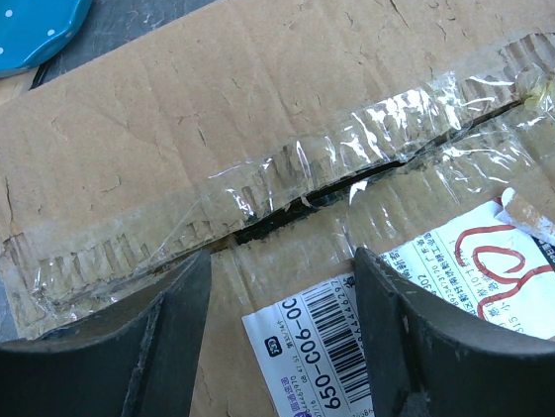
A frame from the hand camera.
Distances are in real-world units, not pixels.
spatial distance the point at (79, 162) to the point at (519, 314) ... 0.172m
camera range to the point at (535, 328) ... 0.129m
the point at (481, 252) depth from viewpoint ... 0.137m
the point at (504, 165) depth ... 0.139m
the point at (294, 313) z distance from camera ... 0.140m
